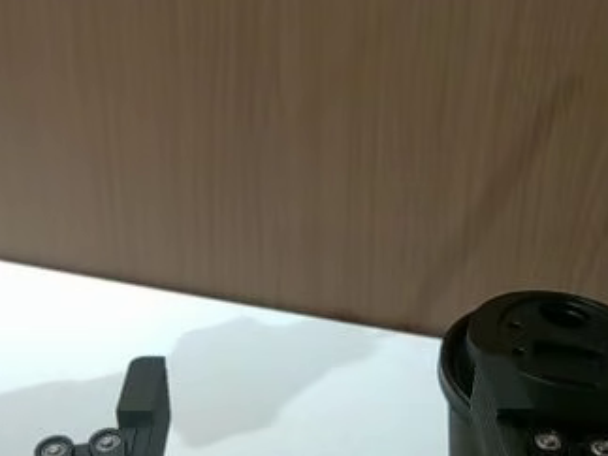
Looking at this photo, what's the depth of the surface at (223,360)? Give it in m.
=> Around 0.446 m
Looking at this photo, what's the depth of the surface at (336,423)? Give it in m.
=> Around 0.398 m
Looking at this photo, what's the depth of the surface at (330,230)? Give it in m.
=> Around 0.468 m
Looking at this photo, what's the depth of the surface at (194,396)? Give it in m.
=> Around 0.415 m
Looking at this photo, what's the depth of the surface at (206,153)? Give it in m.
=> Around 0.471 m
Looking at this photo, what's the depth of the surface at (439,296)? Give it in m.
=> Around 0.465 m
